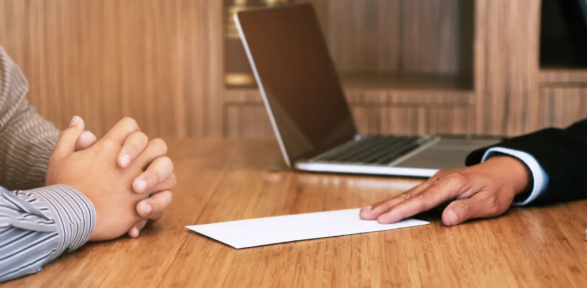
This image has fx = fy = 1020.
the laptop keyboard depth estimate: 1.43 m
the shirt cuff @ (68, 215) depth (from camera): 0.93 m
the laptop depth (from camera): 1.51 m
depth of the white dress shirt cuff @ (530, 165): 1.13 m
